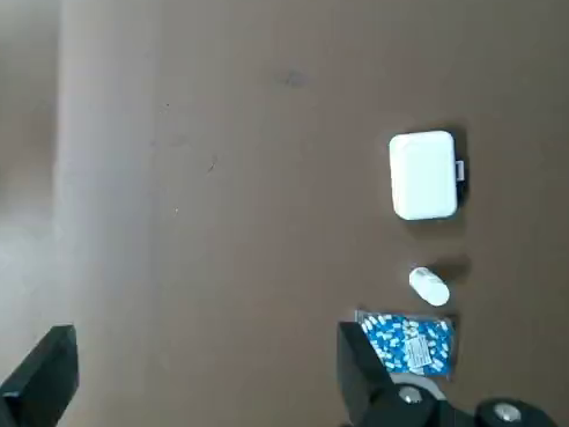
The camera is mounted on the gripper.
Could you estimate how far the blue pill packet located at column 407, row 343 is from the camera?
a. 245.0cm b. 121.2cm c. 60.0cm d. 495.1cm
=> c
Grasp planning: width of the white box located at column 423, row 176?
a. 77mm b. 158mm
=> a
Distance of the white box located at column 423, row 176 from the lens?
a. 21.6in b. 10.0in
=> a
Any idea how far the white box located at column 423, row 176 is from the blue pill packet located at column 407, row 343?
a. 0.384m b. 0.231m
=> b
